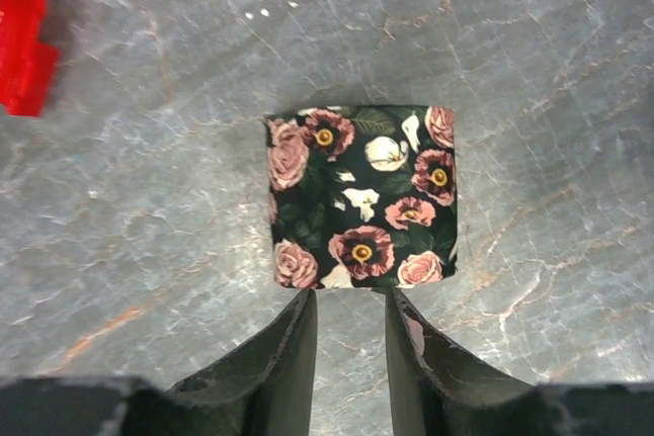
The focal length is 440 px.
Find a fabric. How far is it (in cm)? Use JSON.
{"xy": [361, 161], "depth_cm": 16.7}
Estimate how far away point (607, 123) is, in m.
0.226
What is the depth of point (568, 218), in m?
0.237
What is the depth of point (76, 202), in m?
0.216
